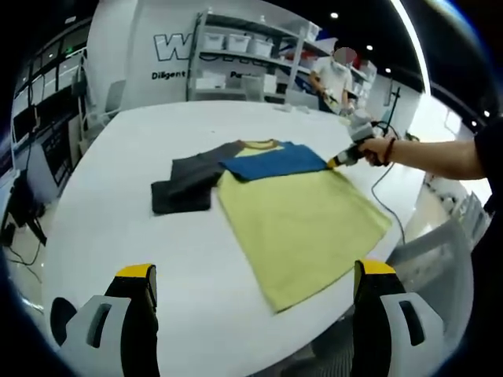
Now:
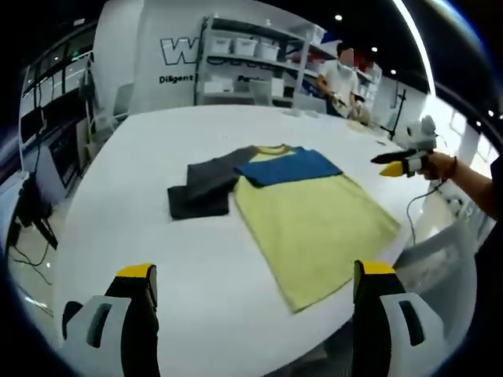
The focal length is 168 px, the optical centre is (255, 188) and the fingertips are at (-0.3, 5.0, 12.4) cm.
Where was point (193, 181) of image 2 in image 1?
[177, 176]
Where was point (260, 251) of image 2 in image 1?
[241, 248]
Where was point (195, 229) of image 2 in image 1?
[176, 225]
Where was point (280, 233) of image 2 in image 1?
[263, 229]
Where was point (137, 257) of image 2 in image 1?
[122, 255]
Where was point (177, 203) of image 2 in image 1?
[160, 198]
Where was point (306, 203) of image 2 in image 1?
[292, 198]
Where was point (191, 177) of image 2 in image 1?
[175, 172]
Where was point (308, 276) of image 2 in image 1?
[291, 274]
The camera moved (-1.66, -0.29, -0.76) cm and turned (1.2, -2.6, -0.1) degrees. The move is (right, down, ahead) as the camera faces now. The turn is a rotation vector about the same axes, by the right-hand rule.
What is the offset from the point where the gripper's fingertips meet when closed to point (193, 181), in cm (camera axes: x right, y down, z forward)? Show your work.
Same point in image 1: (177, 176)
Lens distortion: small
With the camera's turn undone = (177, 176) rotated by (-1.2, 2.6, 0.1) degrees = (186, 180)
Disparity in x = 186 - 193 = -7 px, too small to triangulate
Depth by eye: about 32.8 cm
Right of the camera: about -12.7 cm
Down from the camera: about -1.5 cm
Offset = (right, down, depth) - fingertips = (-12.7, -1.5, 32.8) - (-0.3, 5.0, 12.4) = (-12.4, -6.5, 20.4) cm
Between the fingers? no
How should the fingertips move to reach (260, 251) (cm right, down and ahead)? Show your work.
Same point in image 1: (241, 248)
Lens distortion: small
With the camera's turn undone = (241, 248) rotated by (-1.2, 2.6, 0.1) degrees = (248, 252)
Disparity in x = 248 - 260 = -12 px
Pixels from centre = 248 - 255 = -7 px
Depth = (focal length * move right - pixels from centre * move ahead) / disparity = (168 * (-1.66) - (-7) * (-0.76)) / (-12) = (-278.88 - 5.32) / (-12) = -284.2 / (-12) = 23.7 cm
Right of the camera: about 0.8 cm
Down from the camera: about 9.5 cm
Offset = (right, down, depth) - fingertips = (0.8, 9.5, 23.7) - (-0.3, 5.0, 12.4) = (1.1, 4.5, 11.3) cm
Between the fingers? no
